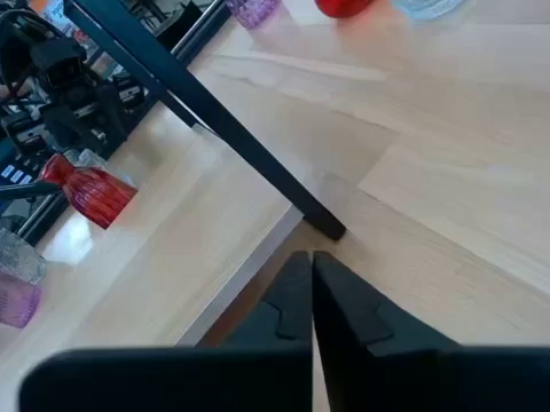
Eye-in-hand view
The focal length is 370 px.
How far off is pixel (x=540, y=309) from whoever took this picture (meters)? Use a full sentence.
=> Pixel (x=540, y=309) has a depth from the camera of 0.146 meters.
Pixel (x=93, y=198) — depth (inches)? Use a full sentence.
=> Measured from the camera, pixel (x=93, y=198) is 15.6 inches away.
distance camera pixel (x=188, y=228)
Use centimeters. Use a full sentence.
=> The z-distance from the camera to pixel (x=188, y=228) is 27.2 centimeters.
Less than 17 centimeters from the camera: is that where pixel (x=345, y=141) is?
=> no
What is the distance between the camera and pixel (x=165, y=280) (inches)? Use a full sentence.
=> Pixel (x=165, y=280) sits 10.0 inches from the camera.
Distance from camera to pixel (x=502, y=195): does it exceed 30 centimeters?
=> no
